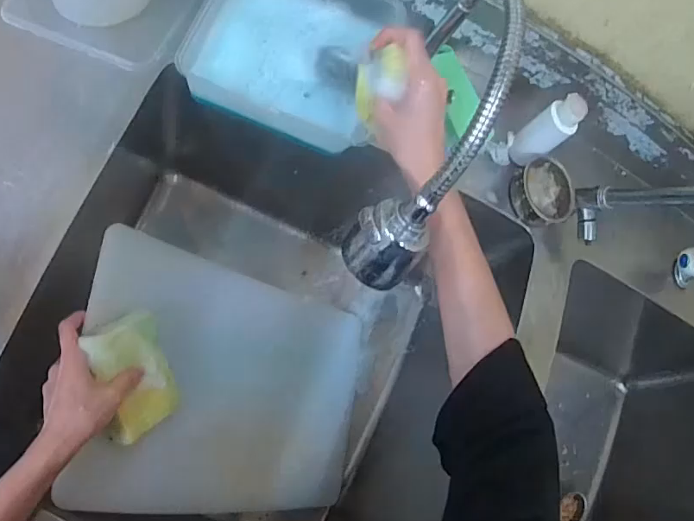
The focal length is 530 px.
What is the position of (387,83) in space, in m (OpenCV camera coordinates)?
(0.037, -0.139, 0.411)

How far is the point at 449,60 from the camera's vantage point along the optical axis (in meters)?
0.57

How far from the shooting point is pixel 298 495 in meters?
0.68

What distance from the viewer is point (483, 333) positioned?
40.7 cm

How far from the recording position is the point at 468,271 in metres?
0.41

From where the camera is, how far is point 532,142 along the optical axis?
0.56m

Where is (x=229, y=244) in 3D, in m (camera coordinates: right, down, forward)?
(-0.173, -0.023, 0.775)

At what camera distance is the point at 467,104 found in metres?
0.58

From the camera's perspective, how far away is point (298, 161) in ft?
2.21

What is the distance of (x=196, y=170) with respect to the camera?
0.74 meters

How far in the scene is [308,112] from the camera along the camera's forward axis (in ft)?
1.66
